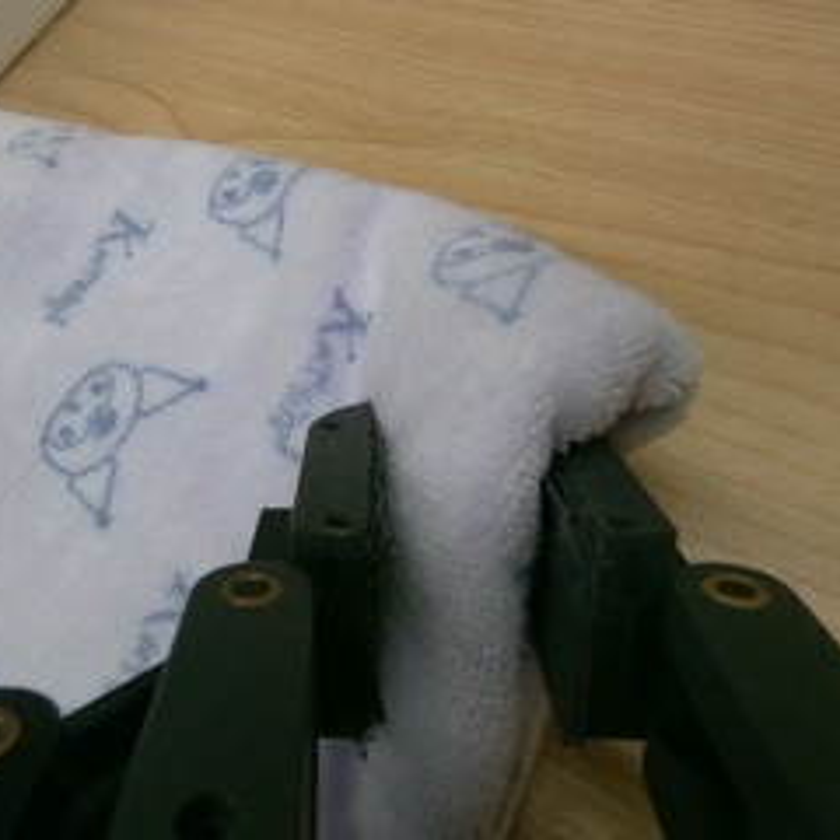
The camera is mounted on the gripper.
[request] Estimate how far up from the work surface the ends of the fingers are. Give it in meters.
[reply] 0.015 m
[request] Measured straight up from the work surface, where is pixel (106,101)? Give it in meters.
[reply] 0.000 m
